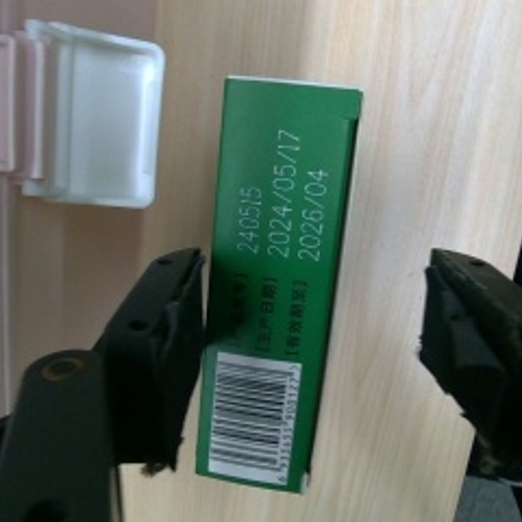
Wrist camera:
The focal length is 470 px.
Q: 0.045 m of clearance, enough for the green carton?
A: yes
